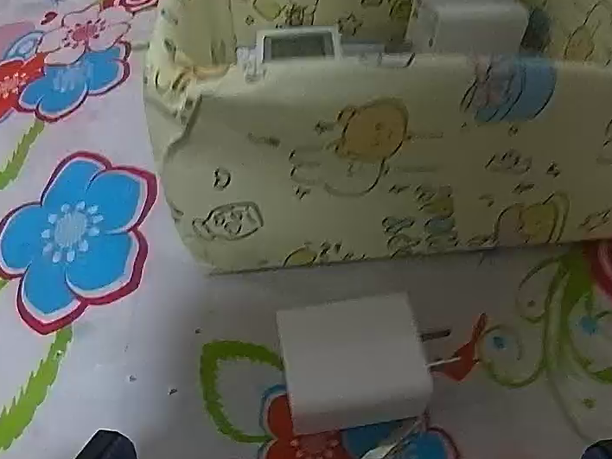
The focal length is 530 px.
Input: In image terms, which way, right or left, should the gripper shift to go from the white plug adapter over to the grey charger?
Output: right
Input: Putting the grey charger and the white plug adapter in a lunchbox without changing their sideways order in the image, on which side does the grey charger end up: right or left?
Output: right
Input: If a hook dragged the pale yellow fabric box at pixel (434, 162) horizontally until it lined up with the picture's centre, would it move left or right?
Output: left
